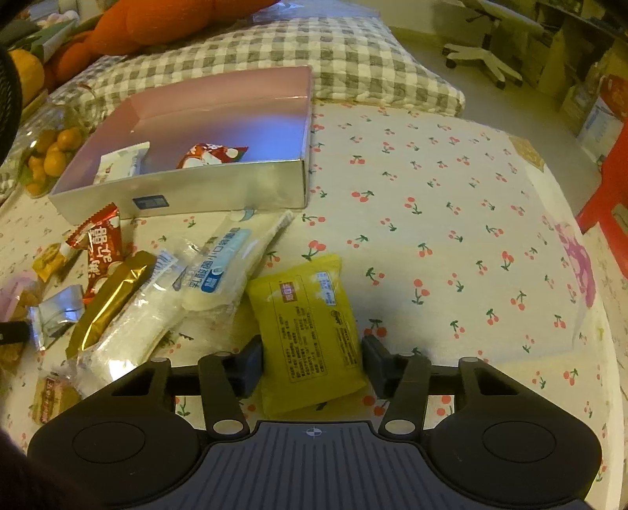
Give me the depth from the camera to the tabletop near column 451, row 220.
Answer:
The depth is 219 mm.
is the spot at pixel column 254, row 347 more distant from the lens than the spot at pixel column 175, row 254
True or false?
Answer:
False
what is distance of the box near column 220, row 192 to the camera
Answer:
Approximately 204 mm.
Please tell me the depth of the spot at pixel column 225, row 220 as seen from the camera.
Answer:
Roughly 210 mm.
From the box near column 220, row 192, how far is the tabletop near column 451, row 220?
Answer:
I'd say 183 mm.
